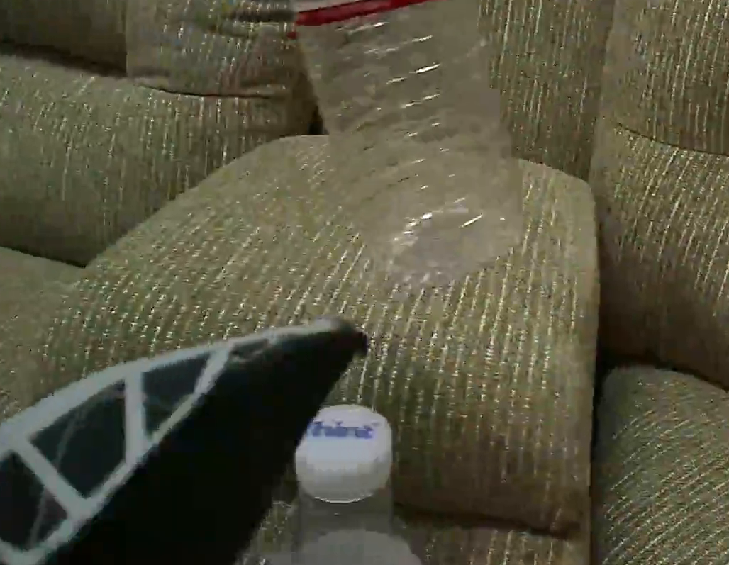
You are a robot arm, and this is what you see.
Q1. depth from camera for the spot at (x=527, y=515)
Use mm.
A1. Roughly 368 millimetres.

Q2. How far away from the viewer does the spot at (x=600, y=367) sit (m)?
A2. Roughly 0.673 metres.

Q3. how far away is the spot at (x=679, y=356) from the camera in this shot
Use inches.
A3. Roughly 23.5 inches.

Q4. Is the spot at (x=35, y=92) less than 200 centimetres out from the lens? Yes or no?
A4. Yes.

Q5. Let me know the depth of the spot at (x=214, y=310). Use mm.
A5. Roughly 410 millimetres.

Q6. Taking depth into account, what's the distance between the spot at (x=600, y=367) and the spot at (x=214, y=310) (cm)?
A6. Roughly 41.1 centimetres.

